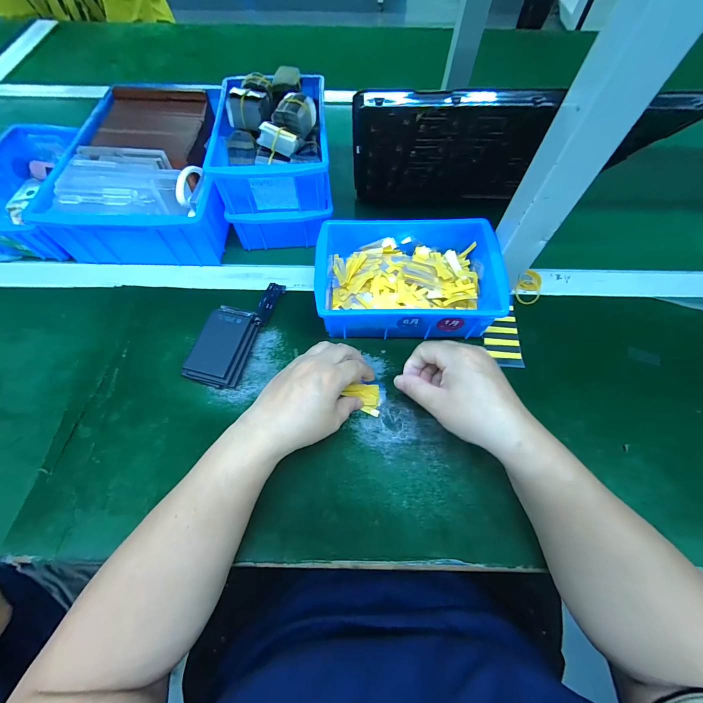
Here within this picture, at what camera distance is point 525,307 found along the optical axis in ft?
1.322

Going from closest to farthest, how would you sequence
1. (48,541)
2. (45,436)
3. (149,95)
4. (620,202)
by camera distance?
(48,541) → (45,436) → (149,95) → (620,202)

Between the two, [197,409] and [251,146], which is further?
[251,146]

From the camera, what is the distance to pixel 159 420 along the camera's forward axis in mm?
339

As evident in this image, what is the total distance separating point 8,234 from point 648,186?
216.3 centimetres

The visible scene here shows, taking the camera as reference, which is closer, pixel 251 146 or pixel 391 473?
pixel 391 473

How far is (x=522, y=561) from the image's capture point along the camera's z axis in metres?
0.285

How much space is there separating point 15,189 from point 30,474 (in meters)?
0.434

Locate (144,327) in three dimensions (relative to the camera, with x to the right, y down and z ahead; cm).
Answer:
(-24.9, -2.9, 38.9)

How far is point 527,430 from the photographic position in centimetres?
23.7

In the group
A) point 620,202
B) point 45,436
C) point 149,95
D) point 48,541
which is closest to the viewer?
point 48,541

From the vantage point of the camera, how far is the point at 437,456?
0.325 metres

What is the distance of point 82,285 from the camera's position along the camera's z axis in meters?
0.425

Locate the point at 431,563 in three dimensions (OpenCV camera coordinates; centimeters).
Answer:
(7.0, 18.5, 28.2)

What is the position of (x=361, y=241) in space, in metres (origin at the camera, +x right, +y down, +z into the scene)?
(0.013, -0.142, 0.419)

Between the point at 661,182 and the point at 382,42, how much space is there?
145.6cm

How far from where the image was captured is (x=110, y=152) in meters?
0.416

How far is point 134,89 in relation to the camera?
1.669ft

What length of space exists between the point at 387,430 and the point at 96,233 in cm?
42.1

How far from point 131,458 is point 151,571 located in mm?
136

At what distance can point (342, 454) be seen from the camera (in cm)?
32.5

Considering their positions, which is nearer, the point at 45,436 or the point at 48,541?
the point at 48,541

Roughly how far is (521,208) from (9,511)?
22.24 inches
